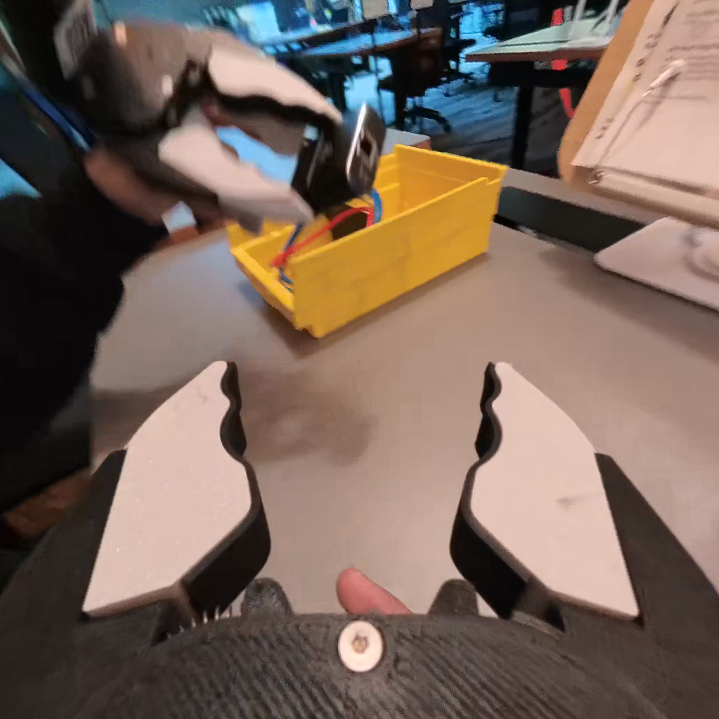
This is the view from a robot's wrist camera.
From where the camera sits, does point (366, 323) lie nearer than point (96, 180)? (Y/N) N.
From point (75, 444), how far is point (496, 81), in cm? 240.2 cm.
Farther one, point (699, 232) or point (496, 81)? Point (496, 81).
what depth is point (295, 305) at
Report lengths in cm. 38.3 cm.
How much is the distance from point (366, 323) to point (337, 179), in cm? 23.2 cm.
From the camera's point of view, is point (75, 444) more than 70 cm away? (Y/N) N.
